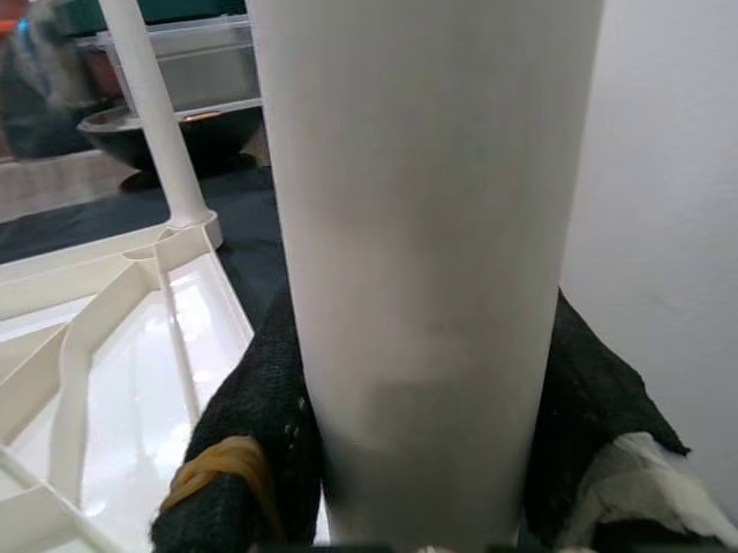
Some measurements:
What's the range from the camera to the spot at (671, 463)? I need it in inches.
2.2 in.
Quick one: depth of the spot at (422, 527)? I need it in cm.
Its depth is about 6.4 cm.
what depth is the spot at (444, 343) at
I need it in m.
0.053 m from the camera.
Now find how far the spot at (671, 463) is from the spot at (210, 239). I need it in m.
About 0.420 m, straight-line.
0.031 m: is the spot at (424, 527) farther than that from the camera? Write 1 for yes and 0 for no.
1
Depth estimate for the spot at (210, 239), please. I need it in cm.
Around 43.2 cm.
